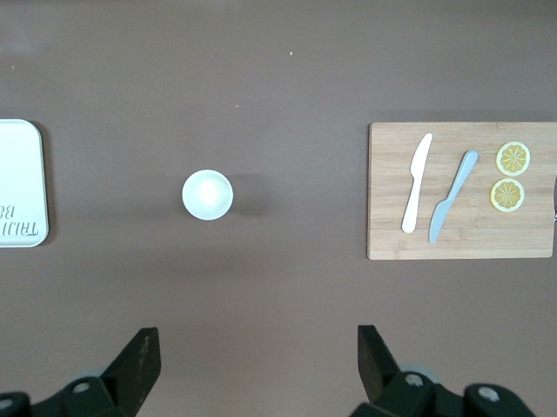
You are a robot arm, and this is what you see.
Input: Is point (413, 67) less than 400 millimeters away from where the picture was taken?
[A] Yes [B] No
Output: [B]
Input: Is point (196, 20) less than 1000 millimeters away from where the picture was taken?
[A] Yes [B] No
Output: [A]
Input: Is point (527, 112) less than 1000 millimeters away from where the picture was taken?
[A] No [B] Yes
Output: [B]
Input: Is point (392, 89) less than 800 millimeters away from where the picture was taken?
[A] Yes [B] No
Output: [A]
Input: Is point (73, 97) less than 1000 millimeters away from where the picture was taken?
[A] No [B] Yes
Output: [B]
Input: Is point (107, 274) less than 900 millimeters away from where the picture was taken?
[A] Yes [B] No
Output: [A]
